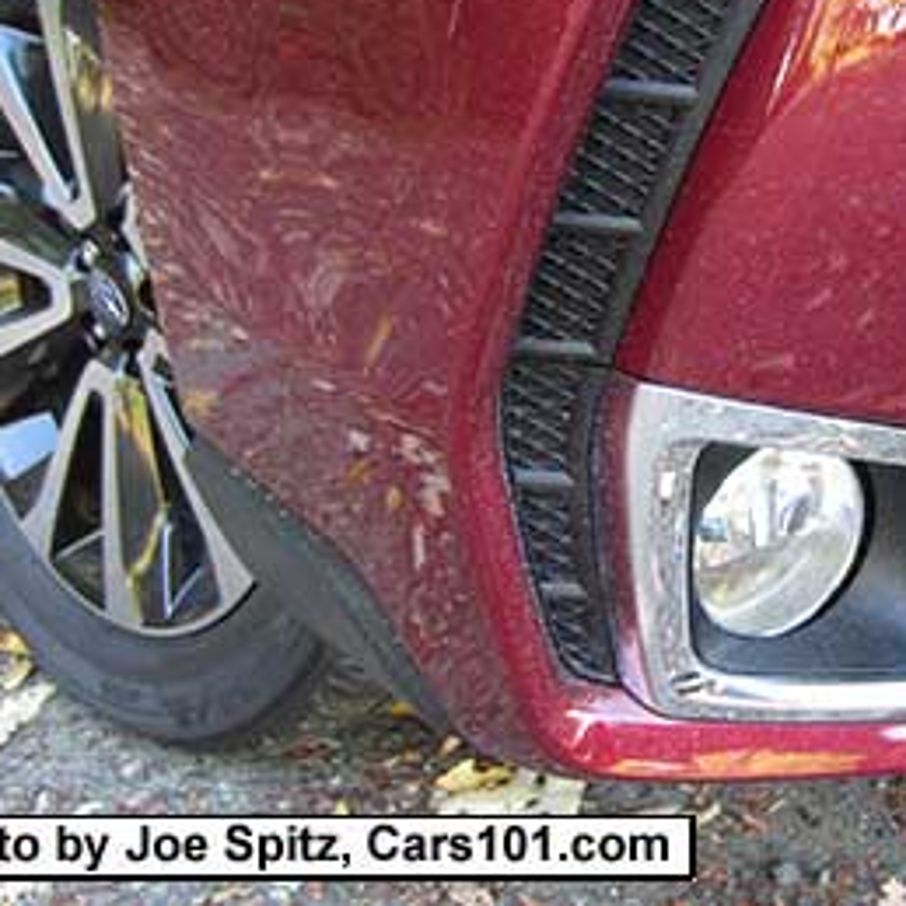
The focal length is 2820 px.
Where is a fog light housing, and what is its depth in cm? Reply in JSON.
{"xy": [778, 540], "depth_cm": 142.3}
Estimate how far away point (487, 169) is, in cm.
129.6
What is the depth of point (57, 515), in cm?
190.9
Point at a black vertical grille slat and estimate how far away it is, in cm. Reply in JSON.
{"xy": [655, 162], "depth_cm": 129.1}
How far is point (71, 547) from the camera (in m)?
1.920
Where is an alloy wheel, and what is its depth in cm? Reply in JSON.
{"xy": [68, 313], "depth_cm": 188.5}
